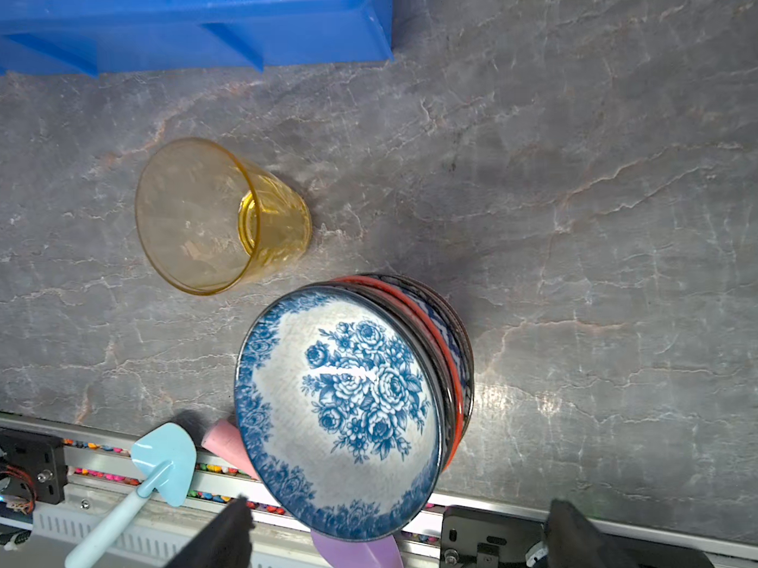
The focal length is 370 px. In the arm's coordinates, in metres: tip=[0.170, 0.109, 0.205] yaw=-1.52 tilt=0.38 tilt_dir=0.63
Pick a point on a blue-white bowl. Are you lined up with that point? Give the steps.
Blue-white bowl: at (336, 392)
Where the gripper would land: (426, 415)
Error right in the image ≈ -0.064 m
Error up in the image ≈ -0.016 m (as if seen from straight overhead; perspective puts the point's pixel above the landing spot)
Image right, in the arm's axes = (cos(yaw), sin(yaw)) = (cos(-1.52), sin(-1.52)) = (0.051, -0.999)
Image up, in the arm's axes = (-sin(yaw), cos(yaw)) = (0.999, 0.051)
Move = error right × image right + error up × image up = -0.064 × (0.051, -0.999) + (-0.016) × (0.999, 0.051) = (-0.019, 0.063) m
Target = tip + move = (0.170, 0.109) + (-0.019, 0.063) = (0.151, 0.172) m
Length of the move = √((-0.019)² + 0.063²) = 0.066 m
Lined up (within 0.02 m)? 0.066 ≥ 0.02, so no
